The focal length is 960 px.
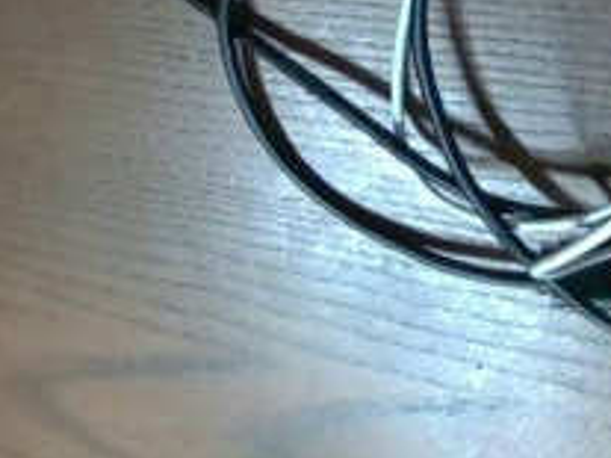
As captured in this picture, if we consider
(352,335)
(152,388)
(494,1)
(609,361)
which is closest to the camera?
(494,1)

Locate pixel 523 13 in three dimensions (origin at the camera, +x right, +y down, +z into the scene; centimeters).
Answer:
(5.6, -5.6, 24.6)

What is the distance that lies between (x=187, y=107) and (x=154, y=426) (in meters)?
0.14

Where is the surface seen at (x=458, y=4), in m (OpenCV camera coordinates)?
(0.040, -0.059, 0.249)

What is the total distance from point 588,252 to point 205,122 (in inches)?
4.59

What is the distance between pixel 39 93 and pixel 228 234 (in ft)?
0.24

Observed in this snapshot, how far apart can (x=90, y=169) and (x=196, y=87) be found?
0.05 m

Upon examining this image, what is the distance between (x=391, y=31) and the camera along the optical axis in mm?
257

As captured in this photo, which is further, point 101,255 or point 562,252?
point 101,255

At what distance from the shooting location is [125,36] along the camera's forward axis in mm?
280

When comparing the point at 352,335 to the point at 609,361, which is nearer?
the point at 609,361

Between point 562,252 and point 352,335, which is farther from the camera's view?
point 352,335

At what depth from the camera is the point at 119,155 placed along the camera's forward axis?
30.2 cm

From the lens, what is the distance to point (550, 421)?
0.31 metres

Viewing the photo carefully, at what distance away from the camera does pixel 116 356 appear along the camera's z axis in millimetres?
348

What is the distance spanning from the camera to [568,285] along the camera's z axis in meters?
0.27

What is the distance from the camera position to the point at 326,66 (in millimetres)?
268

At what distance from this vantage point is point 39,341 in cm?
35.4

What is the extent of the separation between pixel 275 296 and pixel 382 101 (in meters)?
0.08

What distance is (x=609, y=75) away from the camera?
0.25m

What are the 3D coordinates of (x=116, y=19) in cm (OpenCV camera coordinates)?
(-5.6, -6.2, 27.8)

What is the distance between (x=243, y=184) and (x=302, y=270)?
3.4cm

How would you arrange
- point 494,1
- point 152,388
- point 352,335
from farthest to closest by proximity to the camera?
point 152,388 → point 352,335 → point 494,1
